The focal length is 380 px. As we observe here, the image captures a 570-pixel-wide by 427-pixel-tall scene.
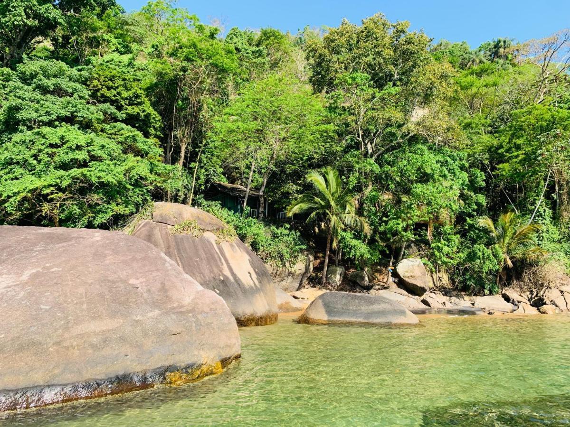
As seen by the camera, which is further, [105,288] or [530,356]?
[530,356]

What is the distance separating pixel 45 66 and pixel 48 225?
6.10 metres

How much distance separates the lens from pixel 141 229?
12.0 m

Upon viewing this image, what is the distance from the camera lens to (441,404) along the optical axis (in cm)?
573

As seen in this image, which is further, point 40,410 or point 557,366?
point 557,366

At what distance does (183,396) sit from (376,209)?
46.1 ft

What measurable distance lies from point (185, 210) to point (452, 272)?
13.0 metres

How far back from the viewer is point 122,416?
16.5 ft

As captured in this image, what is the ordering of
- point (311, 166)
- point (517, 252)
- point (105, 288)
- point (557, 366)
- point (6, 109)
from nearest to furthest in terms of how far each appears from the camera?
point (105, 288), point (557, 366), point (6, 109), point (517, 252), point (311, 166)

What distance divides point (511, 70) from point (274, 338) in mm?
30477

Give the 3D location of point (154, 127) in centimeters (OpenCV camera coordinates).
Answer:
(-648, -426, 1878)

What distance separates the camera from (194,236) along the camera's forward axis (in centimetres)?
1198

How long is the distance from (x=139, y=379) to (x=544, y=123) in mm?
20991

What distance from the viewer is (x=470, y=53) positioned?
41031 mm

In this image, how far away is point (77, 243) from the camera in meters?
7.57

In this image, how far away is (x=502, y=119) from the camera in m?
23.6

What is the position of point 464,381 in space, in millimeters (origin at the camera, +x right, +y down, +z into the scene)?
(3213, 3017, 6773)

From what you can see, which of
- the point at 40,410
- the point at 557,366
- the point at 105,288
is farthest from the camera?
the point at 557,366

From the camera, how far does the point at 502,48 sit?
134ft

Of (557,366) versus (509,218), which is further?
(509,218)

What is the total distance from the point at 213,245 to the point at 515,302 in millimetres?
13469

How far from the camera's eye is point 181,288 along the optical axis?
289 inches

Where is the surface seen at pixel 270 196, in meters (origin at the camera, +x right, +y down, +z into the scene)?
(-0.80, -0.94, 20.97)
